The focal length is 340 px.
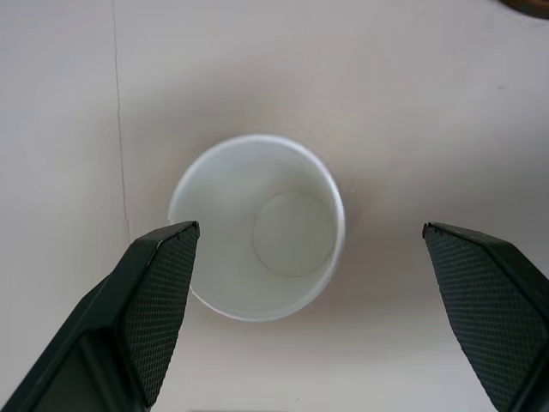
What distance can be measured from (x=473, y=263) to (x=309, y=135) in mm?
153

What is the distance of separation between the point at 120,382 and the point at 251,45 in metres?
0.23

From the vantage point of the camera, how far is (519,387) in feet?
0.21

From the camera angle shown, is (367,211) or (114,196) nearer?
(367,211)

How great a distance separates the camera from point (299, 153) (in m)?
0.17

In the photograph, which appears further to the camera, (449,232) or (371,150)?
(371,150)

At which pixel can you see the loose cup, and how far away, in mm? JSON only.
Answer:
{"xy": [258, 224], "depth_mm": 211}

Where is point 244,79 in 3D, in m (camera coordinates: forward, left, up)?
(0.234, 0.021, 0.089)

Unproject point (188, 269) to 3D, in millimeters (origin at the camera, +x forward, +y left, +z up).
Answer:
(96, 24, -18)

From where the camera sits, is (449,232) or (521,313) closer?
(521,313)

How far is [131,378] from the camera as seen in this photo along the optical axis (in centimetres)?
6.2

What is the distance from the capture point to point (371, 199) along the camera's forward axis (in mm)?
201

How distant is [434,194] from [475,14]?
110 mm

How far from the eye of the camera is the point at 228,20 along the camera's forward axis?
242 millimetres

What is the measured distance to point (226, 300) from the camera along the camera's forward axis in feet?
0.47

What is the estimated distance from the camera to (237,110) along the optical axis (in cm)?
23.4

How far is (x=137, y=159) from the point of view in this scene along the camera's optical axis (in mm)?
256

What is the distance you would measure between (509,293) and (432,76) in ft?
0.56
